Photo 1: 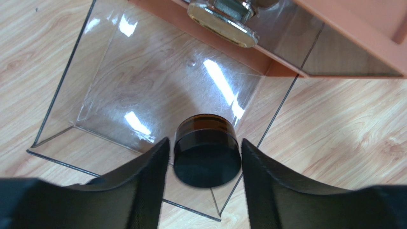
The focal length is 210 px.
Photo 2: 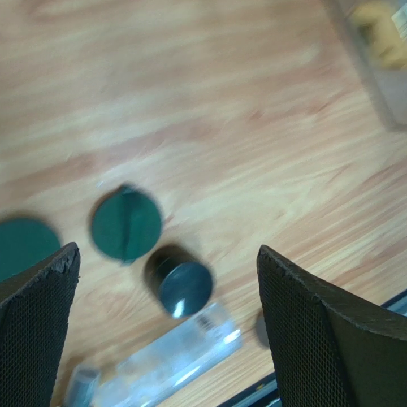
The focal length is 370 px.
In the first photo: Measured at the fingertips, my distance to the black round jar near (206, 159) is 0.9 in.
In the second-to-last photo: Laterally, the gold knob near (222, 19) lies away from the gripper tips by 0.3 in to the right.
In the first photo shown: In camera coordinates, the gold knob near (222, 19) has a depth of 3.8 in.
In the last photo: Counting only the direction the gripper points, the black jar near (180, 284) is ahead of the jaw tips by 1.6 in.
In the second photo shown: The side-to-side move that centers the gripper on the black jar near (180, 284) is 0.3 in to the right.
